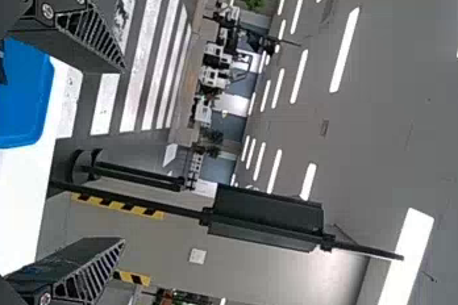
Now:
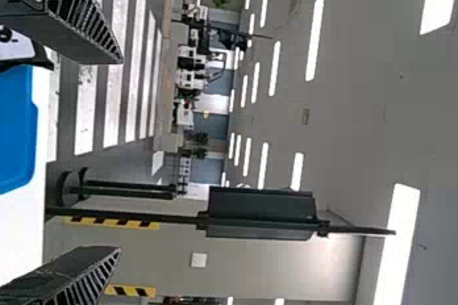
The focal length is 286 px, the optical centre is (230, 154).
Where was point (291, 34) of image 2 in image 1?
[320, 44]
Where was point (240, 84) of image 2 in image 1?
[262, 88]
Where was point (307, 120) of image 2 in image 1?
[325, 131]
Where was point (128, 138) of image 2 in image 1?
[144, 126]
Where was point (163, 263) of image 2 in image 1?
[162, 254]
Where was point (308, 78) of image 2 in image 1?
[332, 90]
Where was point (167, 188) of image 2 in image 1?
[176, 180]
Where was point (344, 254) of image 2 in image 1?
[345, 272]
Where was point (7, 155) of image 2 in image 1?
[16, 113]
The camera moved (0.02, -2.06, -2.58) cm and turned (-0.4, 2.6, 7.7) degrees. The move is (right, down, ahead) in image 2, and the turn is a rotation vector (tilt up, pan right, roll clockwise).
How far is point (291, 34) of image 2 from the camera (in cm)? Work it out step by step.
In image 1: (320, 44)
Lens distortion: small
With the camera's turn undone = (320, 44) rotated by (0.4, -2.6, -7.7) degrees = (291, 33)
Shift in y = 33 - 34 = -1 px, too small to triangulate
Depth by eye: about 537.4 cm
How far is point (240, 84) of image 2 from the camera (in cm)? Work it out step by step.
In image 1: (262, 88)
Lens distortion: small
With the camera's turn undone = (262, 88) rotated by (0.4, -2.6, -7.7) degrees = (240, 83)
Shift in y = 83 - 84 = -1 px, too small to triangulate
Depth by eye: about 972.7 cm
